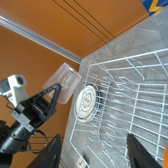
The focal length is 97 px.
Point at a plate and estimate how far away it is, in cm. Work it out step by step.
Position in the image: (87, 103)
Edge pixels: (84, 122), (89, 84)
Apparent span = sqrt((89 - 84)**2 + (122 - 84)**2) = 38 px
Physical span ~ 19.4 cm
Distance = focal length * physical span / apparent span = 97 * 19.4 / 38 = 49.5 cm
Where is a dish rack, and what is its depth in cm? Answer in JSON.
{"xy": [136, 99], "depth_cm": 33.9}
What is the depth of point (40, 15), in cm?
54.7
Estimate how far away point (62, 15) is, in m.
0.52
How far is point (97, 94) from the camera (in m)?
0.48
